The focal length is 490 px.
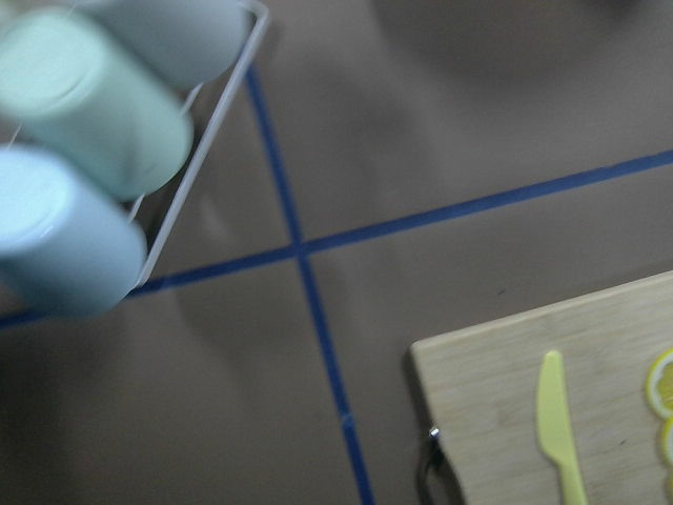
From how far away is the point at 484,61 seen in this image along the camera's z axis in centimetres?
35.6

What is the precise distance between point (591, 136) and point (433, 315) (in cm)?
17.3

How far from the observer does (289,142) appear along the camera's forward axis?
14.39 inches

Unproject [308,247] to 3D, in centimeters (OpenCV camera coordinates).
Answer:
(-2.1, -0.6, 36.8)

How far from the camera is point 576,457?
0.35 meters

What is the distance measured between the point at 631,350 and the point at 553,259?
8.3 cm

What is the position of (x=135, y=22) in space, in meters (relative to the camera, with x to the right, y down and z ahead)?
(-0.098, -0.113, 0.238)

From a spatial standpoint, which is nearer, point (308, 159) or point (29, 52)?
point (29, 52)

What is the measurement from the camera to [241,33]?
273 millimetres

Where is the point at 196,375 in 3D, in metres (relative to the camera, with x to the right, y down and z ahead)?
(-0.108, 0.092, 0.376)

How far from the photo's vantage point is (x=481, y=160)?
1.180 ft

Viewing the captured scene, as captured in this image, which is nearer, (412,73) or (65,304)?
(65,304)

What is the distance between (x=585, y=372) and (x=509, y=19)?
0.26 metres

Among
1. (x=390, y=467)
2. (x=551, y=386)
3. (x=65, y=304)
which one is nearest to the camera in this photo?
(x=65, y=304)

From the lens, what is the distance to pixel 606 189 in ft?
1.17

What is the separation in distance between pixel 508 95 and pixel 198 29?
0.729 ft

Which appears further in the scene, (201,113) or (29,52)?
(201,113)

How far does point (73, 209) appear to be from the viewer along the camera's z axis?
0.23m

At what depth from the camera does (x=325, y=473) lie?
374 mm

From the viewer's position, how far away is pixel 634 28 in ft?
1.15

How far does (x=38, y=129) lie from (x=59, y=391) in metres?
0.24

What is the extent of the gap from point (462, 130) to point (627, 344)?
193 millimetres

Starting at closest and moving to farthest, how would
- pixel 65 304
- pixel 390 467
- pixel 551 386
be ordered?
pixel 65 304 < pixel 551 386 < pixel 390 467
